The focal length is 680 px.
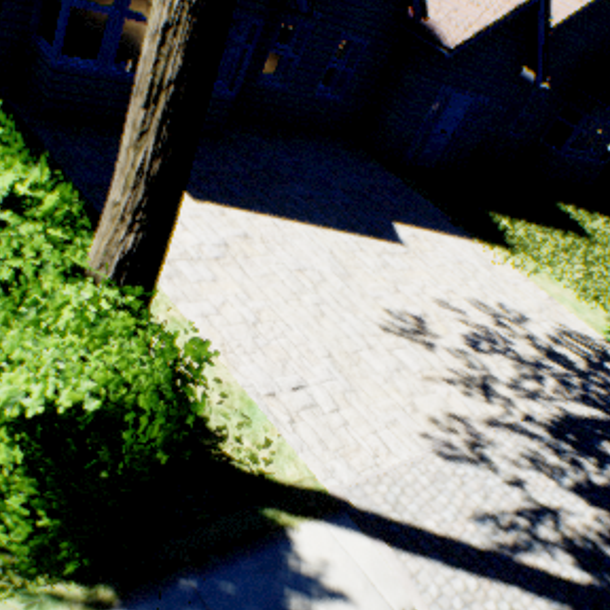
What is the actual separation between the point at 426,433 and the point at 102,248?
5540 millimetres

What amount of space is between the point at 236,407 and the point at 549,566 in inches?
161

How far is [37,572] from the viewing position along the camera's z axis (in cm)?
474

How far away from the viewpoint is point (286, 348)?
9.44 meters

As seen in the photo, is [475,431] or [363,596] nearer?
[363,596]

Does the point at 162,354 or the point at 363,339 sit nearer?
the point at 162,354

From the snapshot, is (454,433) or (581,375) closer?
(454,433)

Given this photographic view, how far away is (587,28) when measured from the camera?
78.9ft

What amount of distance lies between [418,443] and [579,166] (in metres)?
22.1

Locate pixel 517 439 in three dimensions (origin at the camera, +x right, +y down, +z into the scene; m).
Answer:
(3.10, 2.03, 10.06)

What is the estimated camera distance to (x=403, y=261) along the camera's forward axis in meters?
13.9

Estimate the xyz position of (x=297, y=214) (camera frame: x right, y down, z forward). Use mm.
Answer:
(-187, -1698, 13583)

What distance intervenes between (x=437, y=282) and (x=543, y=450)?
15.0 feet

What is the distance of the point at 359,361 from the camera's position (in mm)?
9990

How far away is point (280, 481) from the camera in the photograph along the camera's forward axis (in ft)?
23.6

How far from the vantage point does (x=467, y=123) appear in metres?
22.1

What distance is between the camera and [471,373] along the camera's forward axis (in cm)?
1118

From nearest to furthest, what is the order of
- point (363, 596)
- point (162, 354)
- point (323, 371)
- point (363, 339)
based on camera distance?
point (162, 354) < point (363, 596) < point (323, 371) < point (363, 339)

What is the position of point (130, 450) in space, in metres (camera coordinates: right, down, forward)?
(-1.12, 0.94, 4.20)

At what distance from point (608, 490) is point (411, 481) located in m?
3.55

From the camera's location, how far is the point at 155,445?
15.1 feet

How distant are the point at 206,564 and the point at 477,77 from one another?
1734 centimetres

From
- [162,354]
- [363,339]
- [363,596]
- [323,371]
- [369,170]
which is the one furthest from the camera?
[369,170]
